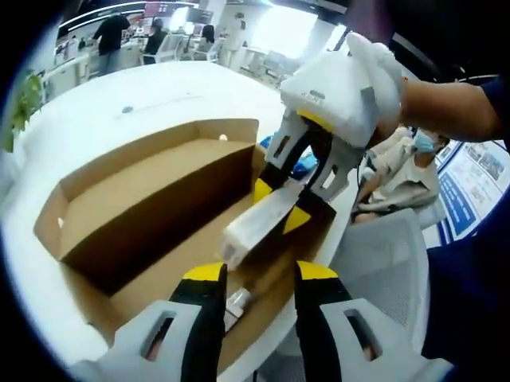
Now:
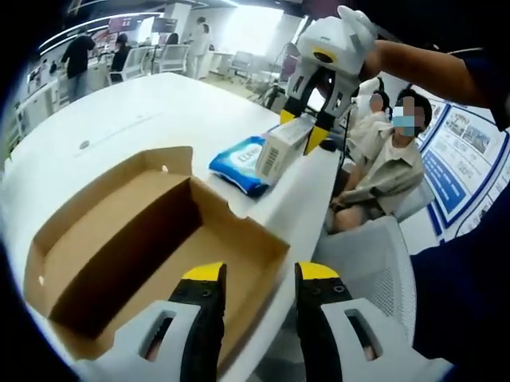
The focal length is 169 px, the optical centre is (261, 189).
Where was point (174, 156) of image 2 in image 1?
[236, 126]
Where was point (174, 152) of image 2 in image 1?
[236, 123]
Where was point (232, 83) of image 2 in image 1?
[262, 81]
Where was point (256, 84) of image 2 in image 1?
hidden
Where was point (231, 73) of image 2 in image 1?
[262, 71]
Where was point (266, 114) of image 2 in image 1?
hidden
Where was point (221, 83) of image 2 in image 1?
[251, 80]
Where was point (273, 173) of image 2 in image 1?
hidden
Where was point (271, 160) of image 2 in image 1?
hidden
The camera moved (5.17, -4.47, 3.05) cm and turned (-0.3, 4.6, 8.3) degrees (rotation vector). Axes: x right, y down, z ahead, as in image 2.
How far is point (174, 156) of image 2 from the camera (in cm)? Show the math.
In image 1: (236, 126)
Lens distortion: too large to triangulate
Estimated depth ~ 21.9 cm
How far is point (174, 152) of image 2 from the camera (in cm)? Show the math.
In image 1: (236, 123)
Lens distortion: too large to triangulate
Estimated depth ~ 21.8 cm
